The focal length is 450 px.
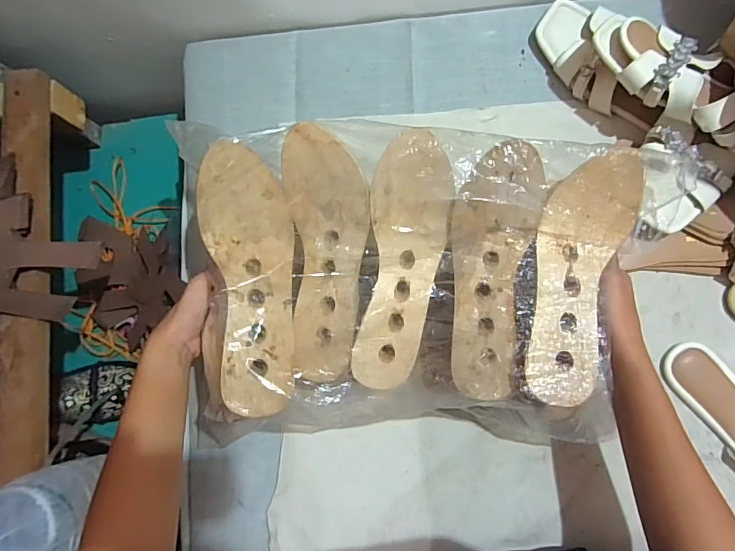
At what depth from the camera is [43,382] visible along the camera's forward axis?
1.691 feet

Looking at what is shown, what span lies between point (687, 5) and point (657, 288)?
0.382m

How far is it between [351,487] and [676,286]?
42.2cm

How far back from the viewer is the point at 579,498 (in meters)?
0.444

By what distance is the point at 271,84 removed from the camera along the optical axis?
578mm

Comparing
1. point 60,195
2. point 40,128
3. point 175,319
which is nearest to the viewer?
point 175,319

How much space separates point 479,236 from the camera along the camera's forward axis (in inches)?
16.21

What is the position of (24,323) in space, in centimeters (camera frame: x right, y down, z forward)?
(-35.9, 5.0, 51.2)

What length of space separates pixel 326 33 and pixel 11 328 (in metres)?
0.488

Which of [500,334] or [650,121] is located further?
[650,121]

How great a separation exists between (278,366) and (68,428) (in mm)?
420

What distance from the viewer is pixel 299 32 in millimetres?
575

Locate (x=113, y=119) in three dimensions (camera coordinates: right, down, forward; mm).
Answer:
(-404, -252, 765)

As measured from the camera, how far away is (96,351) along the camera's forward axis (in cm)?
70.3

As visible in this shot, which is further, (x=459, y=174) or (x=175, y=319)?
(x=175, y=319)

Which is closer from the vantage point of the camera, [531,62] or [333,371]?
[333,371]

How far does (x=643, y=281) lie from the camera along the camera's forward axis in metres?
0.474

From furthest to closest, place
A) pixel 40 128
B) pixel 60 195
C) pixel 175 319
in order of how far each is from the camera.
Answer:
pixel 60 195, pixel 40 128, pixel 175 319

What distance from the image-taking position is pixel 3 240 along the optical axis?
1.672 ft

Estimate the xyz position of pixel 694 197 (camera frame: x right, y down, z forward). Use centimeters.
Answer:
(35.5, -8.5, 45.2)

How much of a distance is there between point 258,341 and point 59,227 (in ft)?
1.754

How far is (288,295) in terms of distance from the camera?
0.417 meters

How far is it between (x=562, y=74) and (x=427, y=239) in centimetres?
27.6
